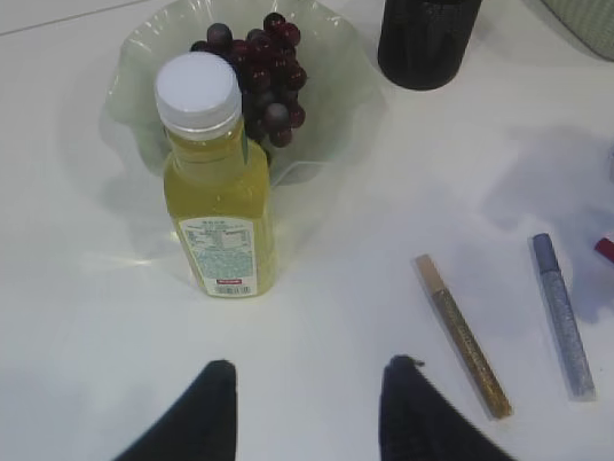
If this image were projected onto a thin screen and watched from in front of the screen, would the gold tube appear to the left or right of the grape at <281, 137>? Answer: right
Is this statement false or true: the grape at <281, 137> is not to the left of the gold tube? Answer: false
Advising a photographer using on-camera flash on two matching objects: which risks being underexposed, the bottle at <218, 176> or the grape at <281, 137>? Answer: the grape
